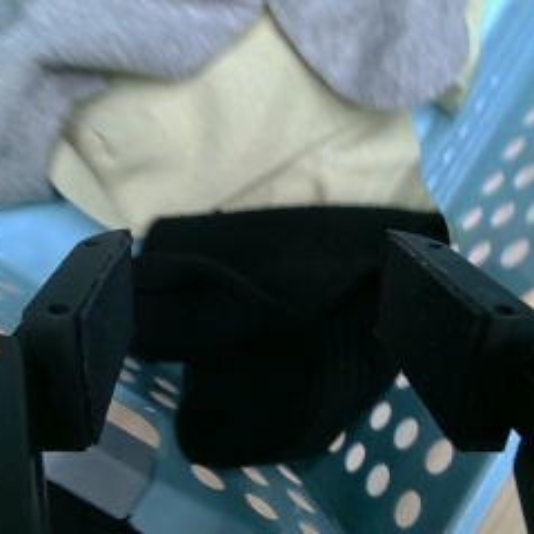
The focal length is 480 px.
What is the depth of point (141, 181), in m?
0.176
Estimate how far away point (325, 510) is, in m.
0.138
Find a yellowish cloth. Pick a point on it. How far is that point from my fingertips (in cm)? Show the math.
Where the fingertips would meet: at (267, 275), depth ≈ 11.2 cm
Yellowish cloth: at (236, 139), depth ≈ 17.9 cm
Ahead = object depth - fingertip depth = 17.9 - 11.2 = 6.7 cm
Right of the fingertips ≈ -0.5 cm
Down from the fingertips ≈ -4.9 cm
Distance = √(ahead² + right² + down²) = √(6.7² + (-0.5)² + (-4.9)²) = 8.3 cm
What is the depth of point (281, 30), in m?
0.181
